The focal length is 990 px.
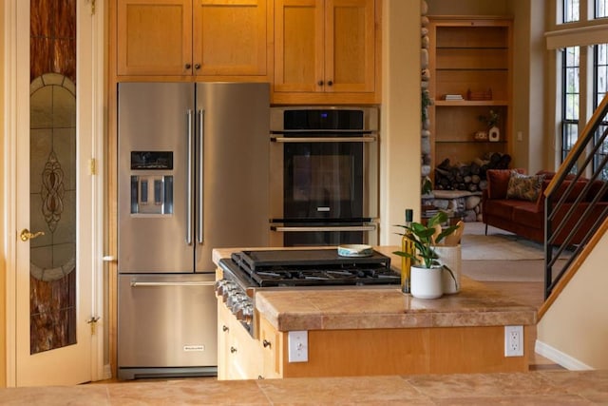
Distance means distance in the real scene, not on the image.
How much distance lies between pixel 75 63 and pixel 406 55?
1.86m

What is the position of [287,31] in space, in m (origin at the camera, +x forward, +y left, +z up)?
(5.73, 0.10, 0.99)

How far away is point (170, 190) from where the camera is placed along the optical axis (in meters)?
5.63

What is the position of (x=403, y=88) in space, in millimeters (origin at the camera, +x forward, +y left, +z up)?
(5711, -574, 659)

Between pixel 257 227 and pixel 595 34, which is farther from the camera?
pixel 595 34

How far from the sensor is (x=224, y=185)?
5652 millimetres

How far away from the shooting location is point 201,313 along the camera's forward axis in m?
5.68

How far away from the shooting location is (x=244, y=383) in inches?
79.8

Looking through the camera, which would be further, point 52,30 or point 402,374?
point 52,30

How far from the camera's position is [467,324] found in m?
3.03

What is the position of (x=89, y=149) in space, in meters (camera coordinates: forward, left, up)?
(5.50, 1.19, 0.30)

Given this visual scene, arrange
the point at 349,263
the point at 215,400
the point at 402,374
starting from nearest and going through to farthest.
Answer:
the point at 215,400, the point at 402,374, the point at 349,263

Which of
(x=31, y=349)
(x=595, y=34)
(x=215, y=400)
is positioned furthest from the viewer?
(x=595, y=34)

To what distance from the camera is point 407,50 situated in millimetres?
5672

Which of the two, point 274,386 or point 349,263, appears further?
point 349,263

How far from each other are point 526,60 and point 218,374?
10893 mm

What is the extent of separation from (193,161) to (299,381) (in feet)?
12.1

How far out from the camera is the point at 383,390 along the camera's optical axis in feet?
6.40

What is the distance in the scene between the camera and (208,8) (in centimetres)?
568

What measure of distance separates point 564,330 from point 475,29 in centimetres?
961

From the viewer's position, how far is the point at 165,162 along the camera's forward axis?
5.61 metres

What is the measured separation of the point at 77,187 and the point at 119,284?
62 centimetres

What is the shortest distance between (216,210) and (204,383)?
3658mm
